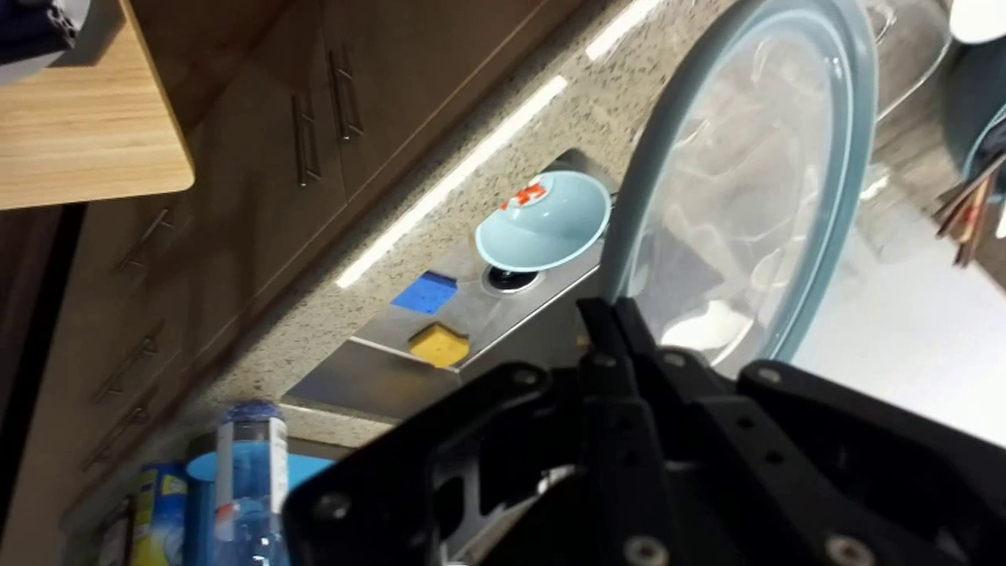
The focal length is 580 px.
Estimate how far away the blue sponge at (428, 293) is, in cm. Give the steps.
Real size ≈ 8.6 cm
Edge pixels: (410, 311), (447, 275)
Size in pixels = √((447 - 410)² + (311 - 275)²) = 52 px
Depth = focal length · real size / size in pixels = 580 · 8.6 / 52 = 95.9 cm
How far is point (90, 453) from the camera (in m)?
0.907
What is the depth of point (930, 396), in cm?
69.1
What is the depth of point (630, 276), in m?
0.165
